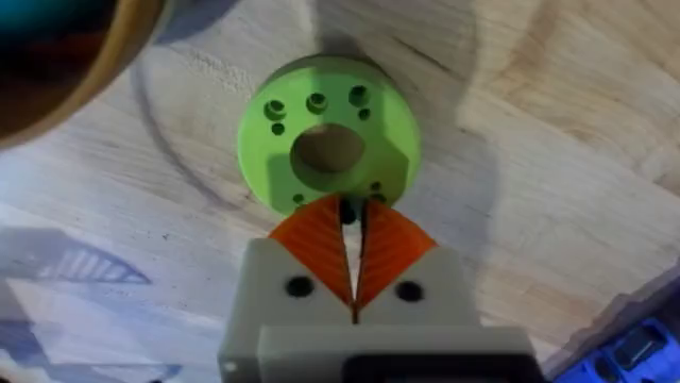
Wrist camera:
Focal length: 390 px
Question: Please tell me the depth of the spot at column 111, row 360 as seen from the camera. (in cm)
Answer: 30.6 centimetres from the camera.

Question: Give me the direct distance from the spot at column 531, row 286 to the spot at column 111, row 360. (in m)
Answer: approx 0.322 metres

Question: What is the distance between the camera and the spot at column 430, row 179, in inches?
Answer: The spot at column 430, row 179 sits about 8.6 inches away.

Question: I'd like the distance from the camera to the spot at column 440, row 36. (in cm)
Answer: About 17.6 centimetres from the camera.

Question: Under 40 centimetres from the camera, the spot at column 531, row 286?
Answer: Yes.

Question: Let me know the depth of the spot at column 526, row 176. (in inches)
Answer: About 8.5 inches.

